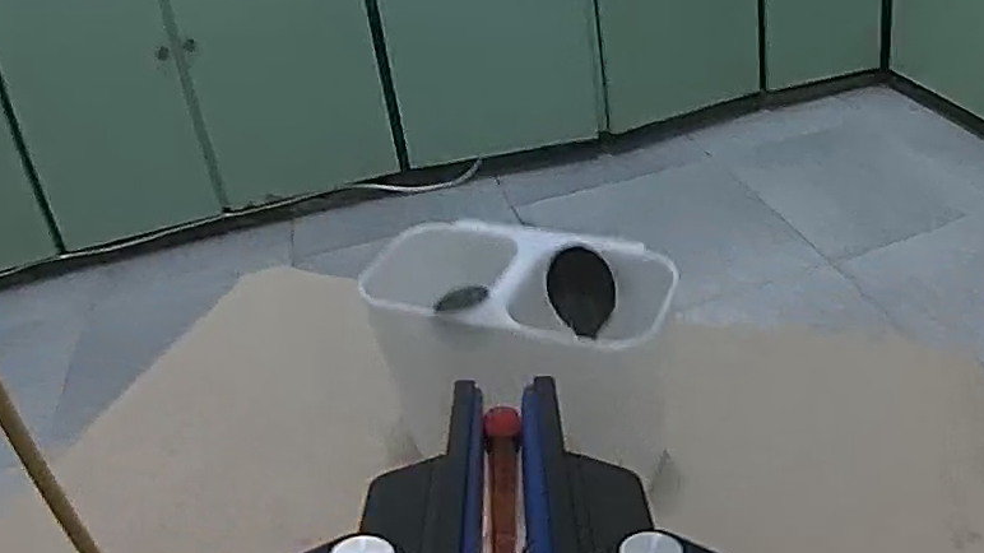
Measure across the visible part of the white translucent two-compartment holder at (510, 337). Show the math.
Physical span ≈ 13.7 cm
Edge pixels: (373, 327), (662, 364)
Span in pixels = √((662 - 373)² + (364 - 327)²) = 291 px
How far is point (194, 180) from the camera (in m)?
1.710
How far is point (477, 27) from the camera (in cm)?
169.2
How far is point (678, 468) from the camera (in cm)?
40.4
